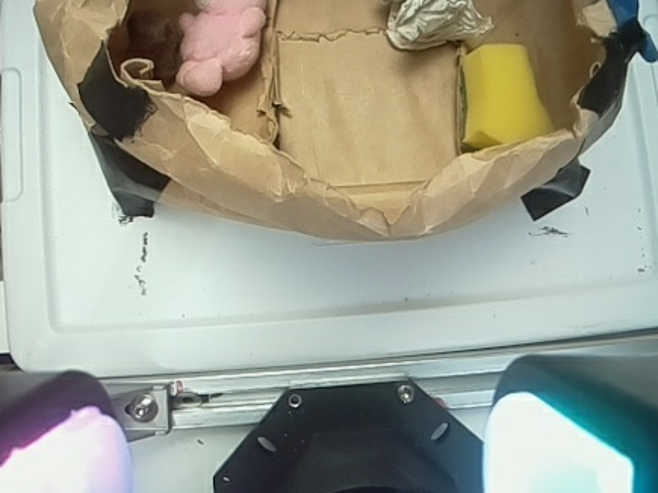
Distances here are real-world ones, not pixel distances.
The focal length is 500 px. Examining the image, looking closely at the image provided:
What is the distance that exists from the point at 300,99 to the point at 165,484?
0.770ft

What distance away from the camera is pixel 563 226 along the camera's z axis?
0.29m

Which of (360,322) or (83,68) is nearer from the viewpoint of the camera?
(83,68)

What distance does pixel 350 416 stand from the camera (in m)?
0.27

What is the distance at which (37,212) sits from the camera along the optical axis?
0.913 feet

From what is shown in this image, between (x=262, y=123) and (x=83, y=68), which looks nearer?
(x=83, y=68)

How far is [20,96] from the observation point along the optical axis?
0.927ft

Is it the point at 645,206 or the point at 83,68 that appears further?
the point at 645,206

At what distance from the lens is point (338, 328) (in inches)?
11.14

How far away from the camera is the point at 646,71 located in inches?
11.93

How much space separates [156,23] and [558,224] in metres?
0.25

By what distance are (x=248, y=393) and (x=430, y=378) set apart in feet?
0.33

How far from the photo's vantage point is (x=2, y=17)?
0.937 ft

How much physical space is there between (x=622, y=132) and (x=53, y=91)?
1.126 ft

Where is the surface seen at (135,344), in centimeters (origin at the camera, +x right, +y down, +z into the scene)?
(-10.9, 5.6, 27.6)

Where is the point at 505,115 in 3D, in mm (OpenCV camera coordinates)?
(90, -66, 256)

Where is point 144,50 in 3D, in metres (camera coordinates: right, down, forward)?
(-0.100, -0.106, 0.258)

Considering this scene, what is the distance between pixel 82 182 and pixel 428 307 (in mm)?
213

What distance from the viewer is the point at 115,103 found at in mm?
169

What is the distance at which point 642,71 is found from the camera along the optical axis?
30.3cm
